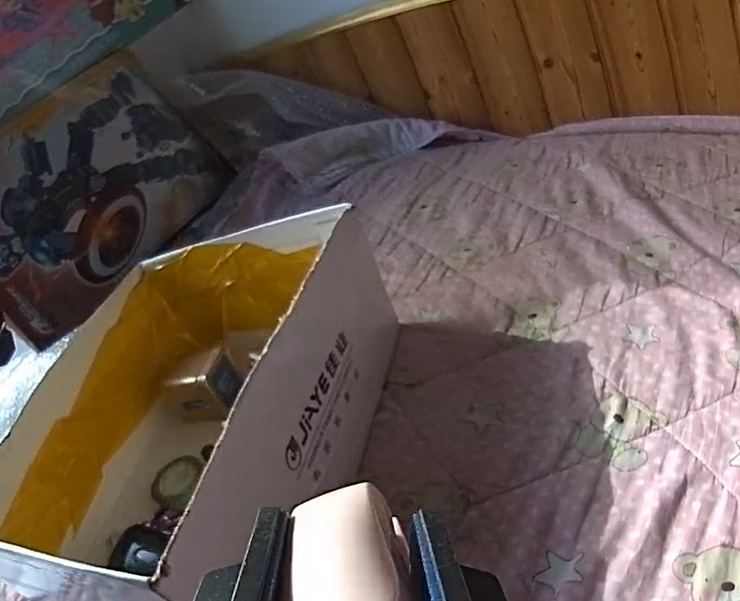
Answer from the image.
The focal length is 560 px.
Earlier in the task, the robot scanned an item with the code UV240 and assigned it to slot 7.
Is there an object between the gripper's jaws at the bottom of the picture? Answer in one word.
Yes
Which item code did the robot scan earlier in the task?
The robot scanned the item code UV240.
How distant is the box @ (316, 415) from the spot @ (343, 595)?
Somewhere around 0.240 metres.
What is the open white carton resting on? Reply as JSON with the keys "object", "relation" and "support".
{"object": "open white carton", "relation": "on", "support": "pink quilted bedding"}
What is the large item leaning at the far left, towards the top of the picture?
It is a box with a picture of a robot-like machine on it.
